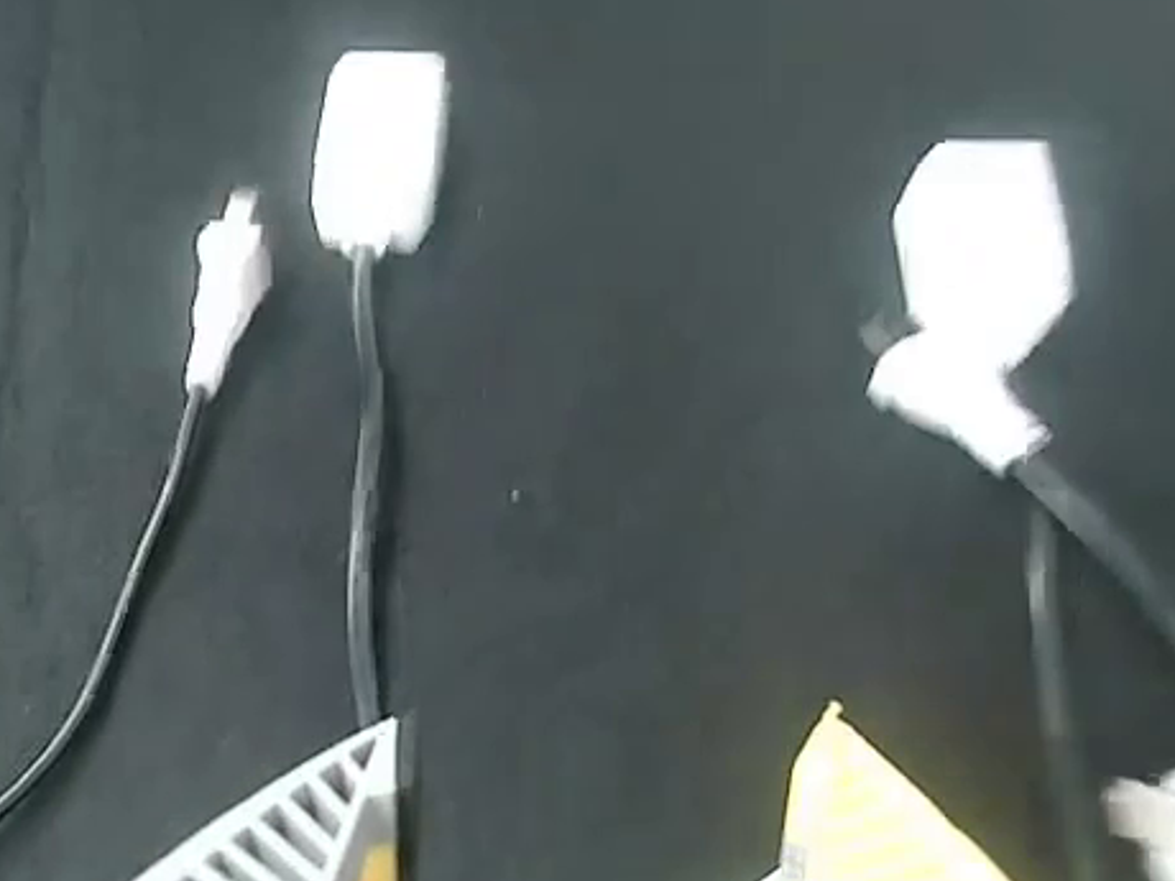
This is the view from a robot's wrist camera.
[request] Does a 6 cm opening suffice to grasp the plug at column 379, row 149 across its width? (Y/N)
[reply] Y
[request] Find the distance between the plug at column 379, row 149 and the camera. Reply in plain English.
[reply] The camera is 30.6 cm from the plug at column 379, row 149.
